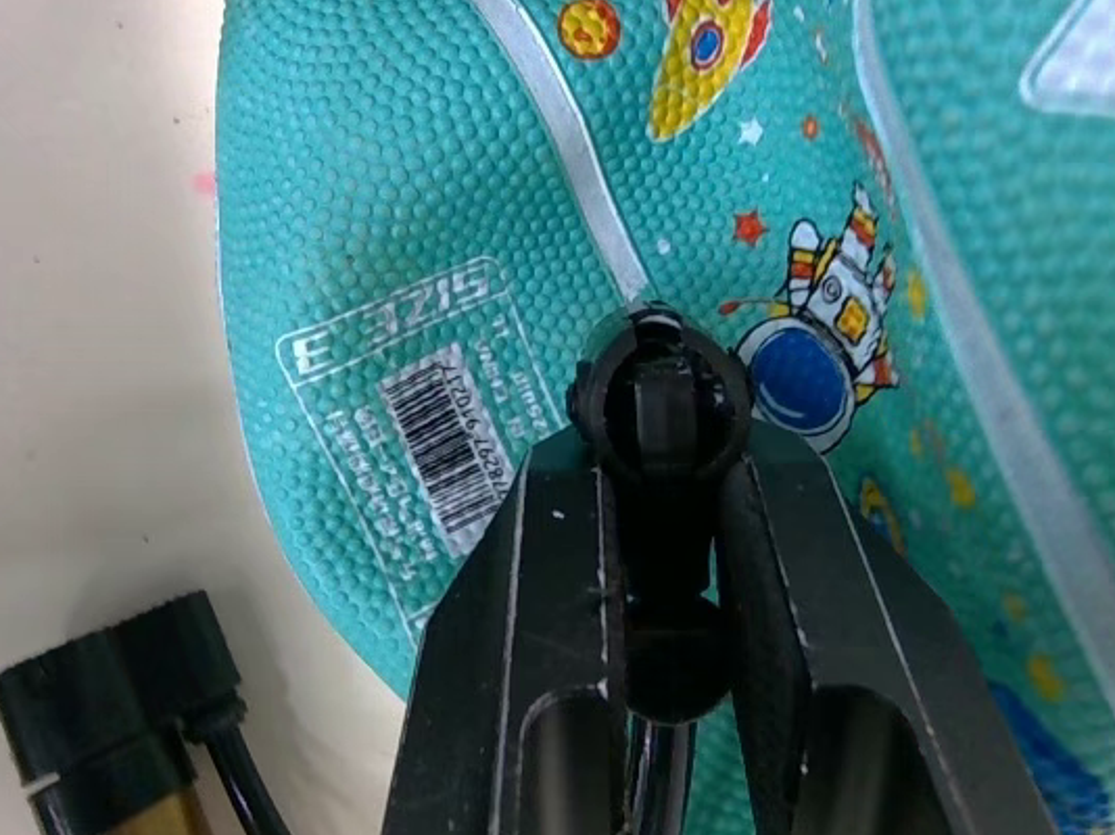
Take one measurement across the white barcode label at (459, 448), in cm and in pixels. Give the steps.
Real span: about 1.3 cm
Edge pixels: (412, 469), (496, 433)
Apparent span = sqrt((496 - 412)^2 + (469 - 433)^2) = 91 px
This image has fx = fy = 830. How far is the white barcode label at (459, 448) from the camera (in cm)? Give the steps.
Distance = focal length * real span / apparent span = 830 * 1.3 / 91 = 11.9 cm
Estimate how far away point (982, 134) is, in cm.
7.1
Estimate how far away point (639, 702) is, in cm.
8.2
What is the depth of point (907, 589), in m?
0.07
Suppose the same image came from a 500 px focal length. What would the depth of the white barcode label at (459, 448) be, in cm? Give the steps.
Distance = focal length * real span / apparent span = 500 * 1.3 / 91 = 7.1 cm
